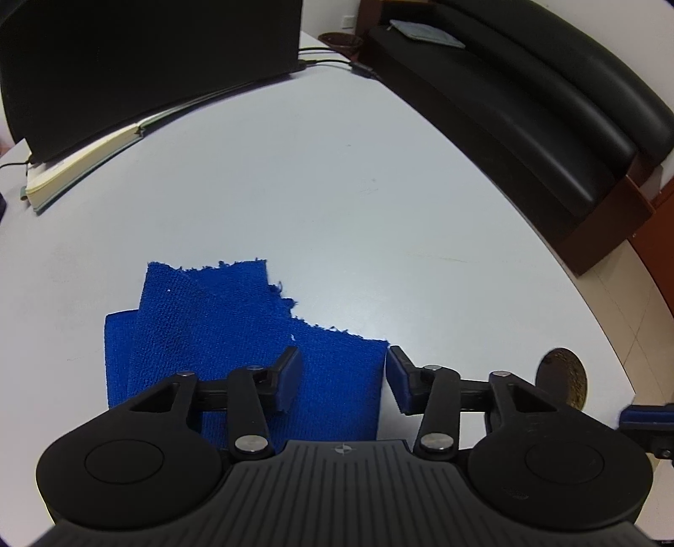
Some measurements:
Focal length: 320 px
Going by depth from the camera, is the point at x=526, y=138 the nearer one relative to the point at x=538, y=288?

No

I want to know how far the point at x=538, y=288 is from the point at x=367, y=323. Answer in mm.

145 millimetres

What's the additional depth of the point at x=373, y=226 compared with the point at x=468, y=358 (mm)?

37 millimetres

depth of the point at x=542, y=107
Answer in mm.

1169 millimetres

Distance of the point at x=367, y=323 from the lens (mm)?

193 millimetres

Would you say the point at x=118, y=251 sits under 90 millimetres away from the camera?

No

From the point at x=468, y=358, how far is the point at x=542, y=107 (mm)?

1602 millimetres

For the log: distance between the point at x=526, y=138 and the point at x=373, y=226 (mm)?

1204 millimetres

